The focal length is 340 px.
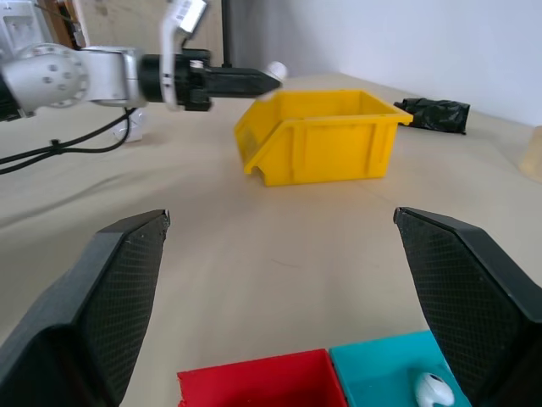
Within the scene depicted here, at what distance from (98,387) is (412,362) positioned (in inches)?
6.91

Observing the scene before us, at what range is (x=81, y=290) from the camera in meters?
0.060

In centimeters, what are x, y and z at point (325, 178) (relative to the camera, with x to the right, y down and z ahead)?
(7.1, -2.9, 39.7)

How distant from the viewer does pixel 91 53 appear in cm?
30.7

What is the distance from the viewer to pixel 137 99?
334 mm

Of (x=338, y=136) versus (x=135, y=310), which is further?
(x=338, y=136)

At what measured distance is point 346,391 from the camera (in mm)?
146

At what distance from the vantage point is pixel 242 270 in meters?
0.272

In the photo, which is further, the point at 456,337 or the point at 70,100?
the point at 70,100

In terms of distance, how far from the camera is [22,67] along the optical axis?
28.7cm

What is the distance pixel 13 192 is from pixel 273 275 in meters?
0.313

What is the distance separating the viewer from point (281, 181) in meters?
0.386

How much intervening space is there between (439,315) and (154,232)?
0.076 m

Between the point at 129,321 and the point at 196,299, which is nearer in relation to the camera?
the point at 129,321

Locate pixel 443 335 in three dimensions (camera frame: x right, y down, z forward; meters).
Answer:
(0.041, 0.031, 0.077)

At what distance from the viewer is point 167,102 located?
327mm

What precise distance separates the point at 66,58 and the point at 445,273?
13.66 inches

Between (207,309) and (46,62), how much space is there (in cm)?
25.6

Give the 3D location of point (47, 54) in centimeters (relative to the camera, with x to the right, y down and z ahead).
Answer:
(-19.4, -13.2, 29.4)

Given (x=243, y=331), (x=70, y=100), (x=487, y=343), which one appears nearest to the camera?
(x=487, y=343)

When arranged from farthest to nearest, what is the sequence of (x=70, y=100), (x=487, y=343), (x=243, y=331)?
1. (x=70, y=100)
2. (x=243, y=331)
3. (x=487, y=343)

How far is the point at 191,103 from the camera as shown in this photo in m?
0.329
